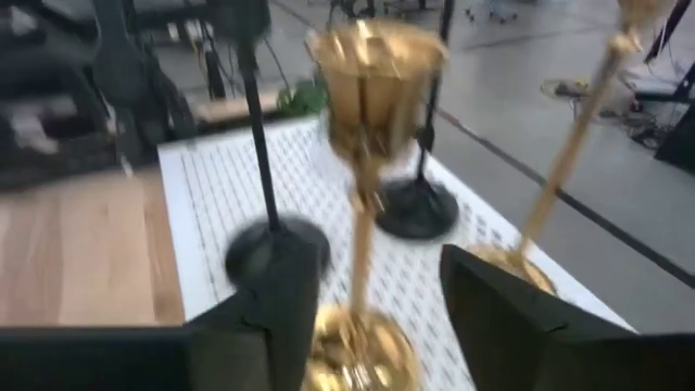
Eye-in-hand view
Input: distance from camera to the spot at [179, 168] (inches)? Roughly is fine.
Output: 12 in
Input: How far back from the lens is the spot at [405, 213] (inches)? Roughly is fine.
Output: 10 in
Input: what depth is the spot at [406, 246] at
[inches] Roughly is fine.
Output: 10 in
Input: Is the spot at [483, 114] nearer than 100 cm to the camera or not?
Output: No
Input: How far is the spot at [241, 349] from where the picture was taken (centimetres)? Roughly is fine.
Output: 5 cm
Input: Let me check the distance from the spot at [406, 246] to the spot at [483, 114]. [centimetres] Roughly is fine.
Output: 291 cm
